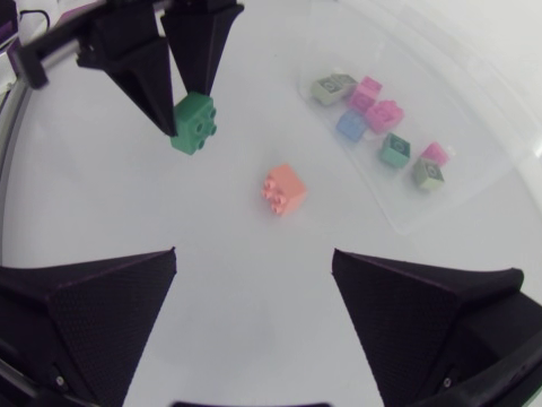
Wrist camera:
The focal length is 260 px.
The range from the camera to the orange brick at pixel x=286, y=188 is 0.204 meters.
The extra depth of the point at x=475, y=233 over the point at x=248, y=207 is 0.041 meters.
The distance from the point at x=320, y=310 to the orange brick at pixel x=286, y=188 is 0.102 meters.
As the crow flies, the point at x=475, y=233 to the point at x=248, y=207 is 0.303 meters.
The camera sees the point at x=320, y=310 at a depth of 0.190 meters.
